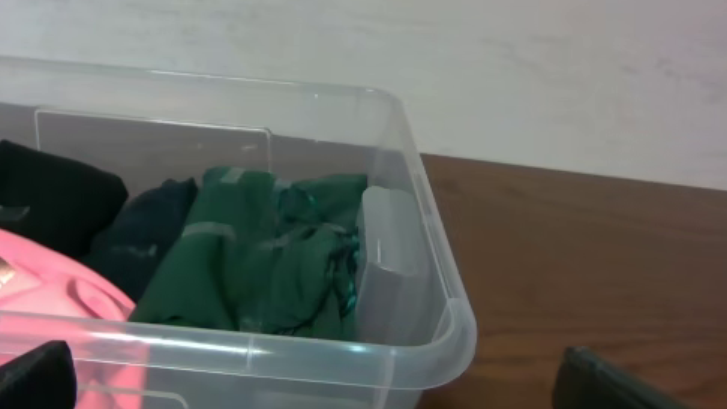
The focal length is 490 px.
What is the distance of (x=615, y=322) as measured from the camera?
38.9cm

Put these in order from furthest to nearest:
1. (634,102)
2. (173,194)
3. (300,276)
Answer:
(634,102) > (173,194) > (300,276)

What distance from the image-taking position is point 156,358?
0.127 m

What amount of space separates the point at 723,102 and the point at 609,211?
0.190 m

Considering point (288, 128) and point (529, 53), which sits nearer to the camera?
point (288, 128)

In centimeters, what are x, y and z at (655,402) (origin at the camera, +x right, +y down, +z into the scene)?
(4.3, 2.9, 7.6)

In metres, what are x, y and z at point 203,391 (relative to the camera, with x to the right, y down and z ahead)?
(-0.055, 0.065, 0.162)

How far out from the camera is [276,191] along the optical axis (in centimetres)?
35.2

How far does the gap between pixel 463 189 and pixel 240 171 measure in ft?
0.913

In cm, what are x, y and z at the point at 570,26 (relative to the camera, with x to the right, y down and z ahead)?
(21.7, -18.9, 53.9)

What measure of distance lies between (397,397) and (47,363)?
0.331 feet

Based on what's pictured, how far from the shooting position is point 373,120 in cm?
37.1

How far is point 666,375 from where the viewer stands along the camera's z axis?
34.8cm

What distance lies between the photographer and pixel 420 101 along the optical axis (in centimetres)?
57.4

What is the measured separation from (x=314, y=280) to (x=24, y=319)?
0.163m

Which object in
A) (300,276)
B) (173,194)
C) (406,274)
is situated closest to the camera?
(406,274)

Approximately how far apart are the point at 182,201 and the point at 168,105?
0.078m

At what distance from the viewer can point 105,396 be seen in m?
0.168

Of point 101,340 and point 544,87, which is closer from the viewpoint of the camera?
point 101,340

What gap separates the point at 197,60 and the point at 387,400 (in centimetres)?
50.0

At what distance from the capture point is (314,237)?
0.302 m

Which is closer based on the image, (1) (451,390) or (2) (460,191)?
(1) (451,390)

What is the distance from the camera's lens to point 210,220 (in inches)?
12.34
